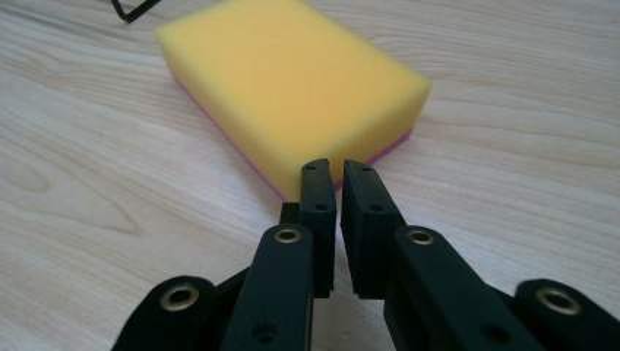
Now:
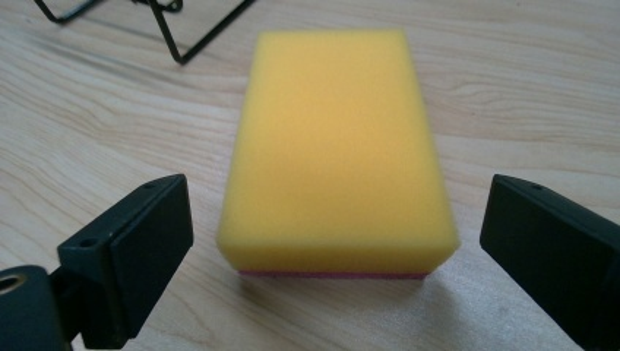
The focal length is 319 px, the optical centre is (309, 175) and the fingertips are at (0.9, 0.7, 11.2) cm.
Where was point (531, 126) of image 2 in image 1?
[429, 68]
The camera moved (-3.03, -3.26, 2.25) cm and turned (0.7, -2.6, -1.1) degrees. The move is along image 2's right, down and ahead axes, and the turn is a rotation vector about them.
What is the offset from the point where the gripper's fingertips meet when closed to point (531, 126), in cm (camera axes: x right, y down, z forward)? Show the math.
In image 1: (429, 68)
Lens distortion: small
With the camera's turn undone = (429, 68) rotated by (-0.7, 2.6, 1.1) degrees = (447, 73)
Shift in x = 447 - 531 = -84 px
Pixels from centre = 447 - 309 = 138 px
Depth = (focal length * move right - pixels from centre * move ahead) / shift = (319 * (-3.03) - 138 * 2.25) / (-84) = (-966.57 - 310.5) / (-84) = -1277.07 / (-84) = 15.2 cm
Right of the camera = (x - centre x) * depth / focal length = (531 - 309) * 15.2 / 319 = 10.6 cm
Down from the camera = (y - centre y) * depth / focal length = (126 - 175) * 15.2 / 319 = -2.3 cm
Offset = (right, down, depth) - fingertips = (10.6, -2.3, 15.2) - (0.9, 0.7, 11.2) = (9.7, -3.0, 4.0) cm
Between the fingers? no
